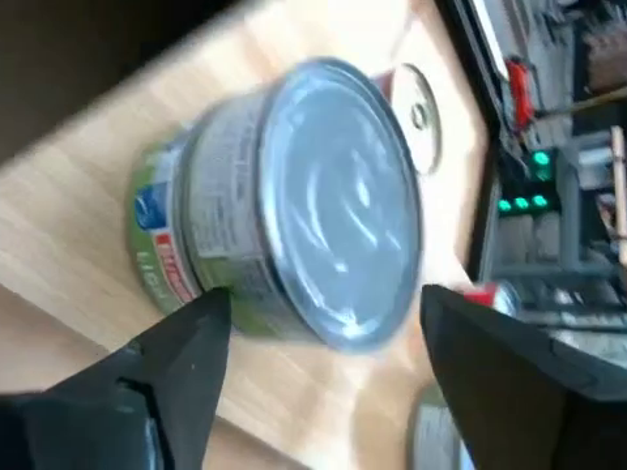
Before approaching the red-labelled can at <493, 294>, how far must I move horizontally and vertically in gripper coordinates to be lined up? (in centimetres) 14 cm to the right and 9 cm down
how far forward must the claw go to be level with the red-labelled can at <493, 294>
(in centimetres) Approximately 18 cm
